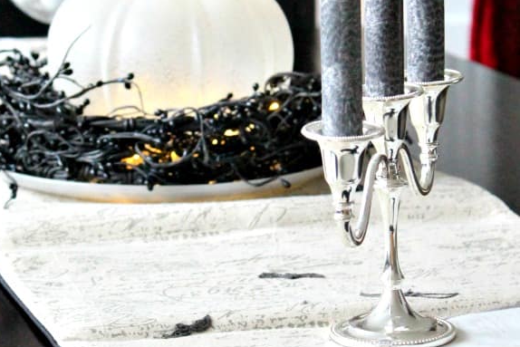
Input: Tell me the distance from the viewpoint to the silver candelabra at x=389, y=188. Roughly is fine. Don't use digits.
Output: One hundred twenty-nine centimetres
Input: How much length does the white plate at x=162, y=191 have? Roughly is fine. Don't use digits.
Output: Twenty-three centimetres
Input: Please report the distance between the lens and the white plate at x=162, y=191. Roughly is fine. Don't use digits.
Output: One hundred sixty centimetres
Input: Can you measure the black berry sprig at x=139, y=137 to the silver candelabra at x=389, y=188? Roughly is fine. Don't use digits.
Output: Thirty-four centimetres
